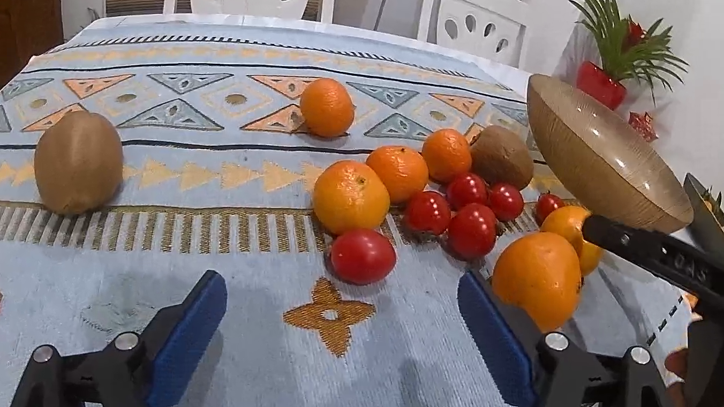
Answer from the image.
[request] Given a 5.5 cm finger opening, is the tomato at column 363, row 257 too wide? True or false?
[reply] False
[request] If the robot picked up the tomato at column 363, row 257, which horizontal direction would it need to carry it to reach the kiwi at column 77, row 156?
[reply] left
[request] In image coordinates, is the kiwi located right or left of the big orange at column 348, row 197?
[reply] left
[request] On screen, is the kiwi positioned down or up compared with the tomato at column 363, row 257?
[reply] up
